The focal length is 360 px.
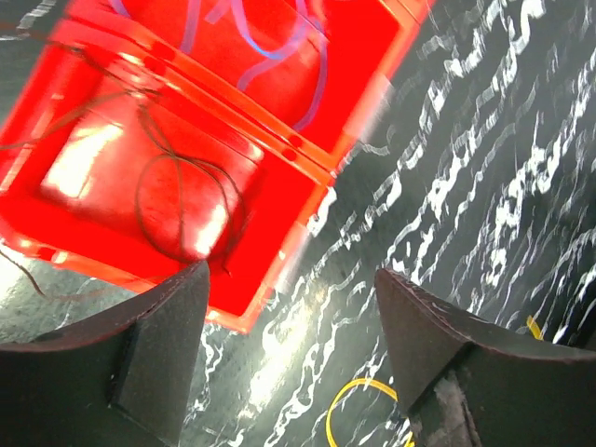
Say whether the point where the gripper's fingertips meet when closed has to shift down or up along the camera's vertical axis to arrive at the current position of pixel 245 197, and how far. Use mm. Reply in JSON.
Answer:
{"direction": "up", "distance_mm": 43}

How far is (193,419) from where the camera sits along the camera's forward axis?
0.320 metres

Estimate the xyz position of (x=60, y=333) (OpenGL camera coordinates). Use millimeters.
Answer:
(-50, -22, -75)

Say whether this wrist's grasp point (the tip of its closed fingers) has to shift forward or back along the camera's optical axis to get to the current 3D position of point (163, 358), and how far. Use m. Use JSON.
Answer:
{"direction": "back", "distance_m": 0.051}

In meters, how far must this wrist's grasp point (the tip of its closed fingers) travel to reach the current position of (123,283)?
0.116

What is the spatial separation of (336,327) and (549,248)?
0.319 m

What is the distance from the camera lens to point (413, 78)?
13.51 inches

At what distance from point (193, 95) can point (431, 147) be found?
0.831 ft

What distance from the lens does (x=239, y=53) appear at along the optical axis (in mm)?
273

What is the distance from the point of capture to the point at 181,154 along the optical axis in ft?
0.893

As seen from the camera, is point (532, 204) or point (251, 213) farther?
point (532, 204)

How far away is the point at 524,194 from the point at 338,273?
0.858 ft

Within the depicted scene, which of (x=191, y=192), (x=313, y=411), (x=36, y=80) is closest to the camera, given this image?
(x=36, y=80)

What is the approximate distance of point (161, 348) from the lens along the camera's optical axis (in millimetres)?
96

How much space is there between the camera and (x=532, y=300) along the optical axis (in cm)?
47.6

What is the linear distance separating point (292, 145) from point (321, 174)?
27 millimetres

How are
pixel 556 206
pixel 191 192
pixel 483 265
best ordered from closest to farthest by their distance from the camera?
pixel 191 192 < pixel 483 265 < pixel 556 206

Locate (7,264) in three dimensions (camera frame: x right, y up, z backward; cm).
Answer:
(-20.0, -2.6, -24.6)

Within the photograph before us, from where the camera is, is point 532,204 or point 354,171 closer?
point 354,171

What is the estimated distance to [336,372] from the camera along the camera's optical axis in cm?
37.1

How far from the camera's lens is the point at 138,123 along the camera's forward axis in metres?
0.257

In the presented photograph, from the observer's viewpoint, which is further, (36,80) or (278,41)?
(278,41)

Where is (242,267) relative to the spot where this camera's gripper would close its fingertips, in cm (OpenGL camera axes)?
(-4.0, -1.1, -11.9)

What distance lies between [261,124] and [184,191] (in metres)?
0.096

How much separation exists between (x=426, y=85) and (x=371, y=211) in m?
0.134

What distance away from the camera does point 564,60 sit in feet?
1.370

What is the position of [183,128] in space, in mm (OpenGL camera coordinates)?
(-86, 73, -269)
